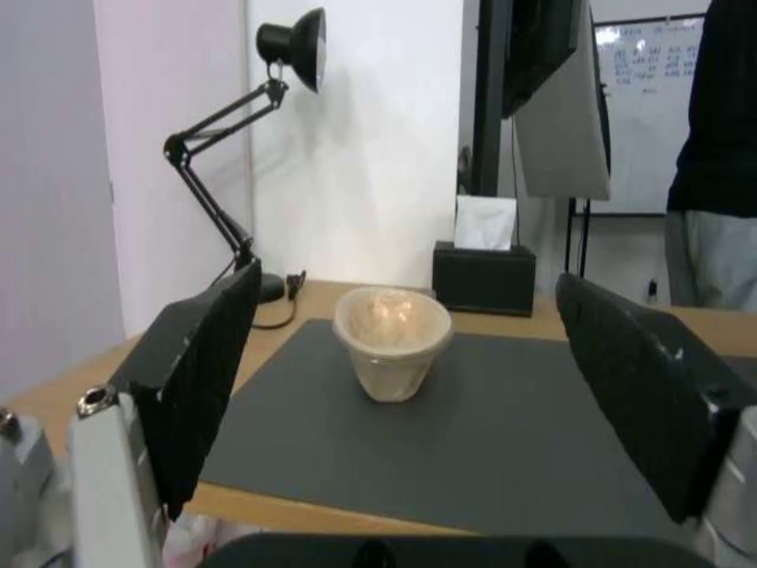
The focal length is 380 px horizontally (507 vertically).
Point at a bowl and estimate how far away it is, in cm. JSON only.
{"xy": [393, 330], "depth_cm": 56.4}
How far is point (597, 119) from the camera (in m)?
1.65
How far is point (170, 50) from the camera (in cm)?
96.5
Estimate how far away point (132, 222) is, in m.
1.05
